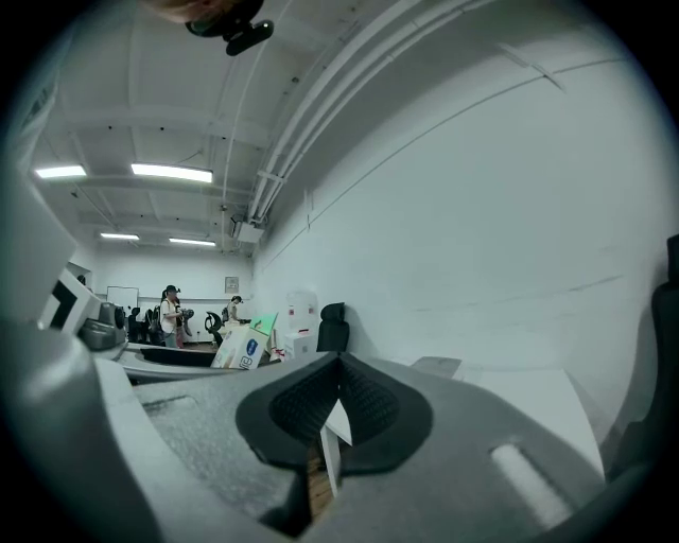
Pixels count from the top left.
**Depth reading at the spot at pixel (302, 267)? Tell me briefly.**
2.02m from the camera.

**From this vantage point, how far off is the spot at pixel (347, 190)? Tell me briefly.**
Around 1.42m.

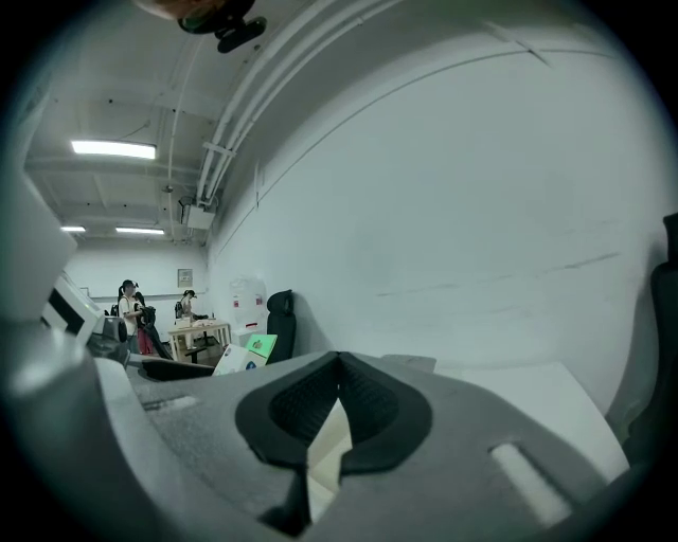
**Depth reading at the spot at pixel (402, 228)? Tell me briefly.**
0.63m from the camera.

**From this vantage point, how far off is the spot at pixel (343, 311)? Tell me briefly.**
Around 0.82m.

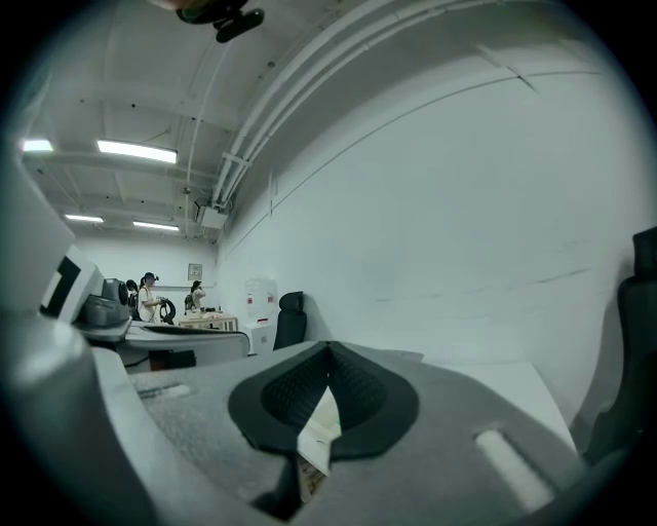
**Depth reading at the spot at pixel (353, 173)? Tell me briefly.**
0.98m from the camera.

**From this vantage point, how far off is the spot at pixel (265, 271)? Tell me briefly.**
Around 1.75m.

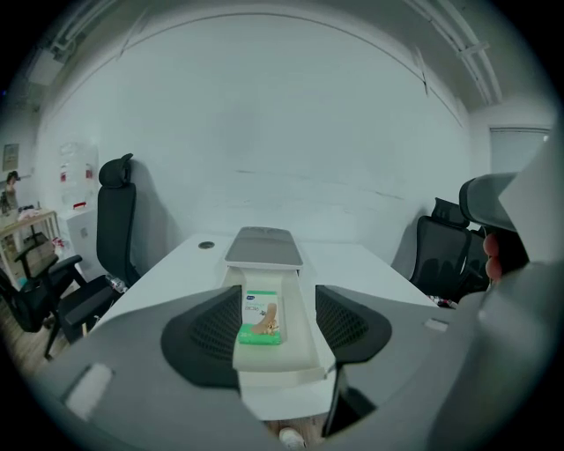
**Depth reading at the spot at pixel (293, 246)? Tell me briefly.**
0.41m from the camera.

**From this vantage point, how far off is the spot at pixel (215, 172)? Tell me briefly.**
Around 0.55m.

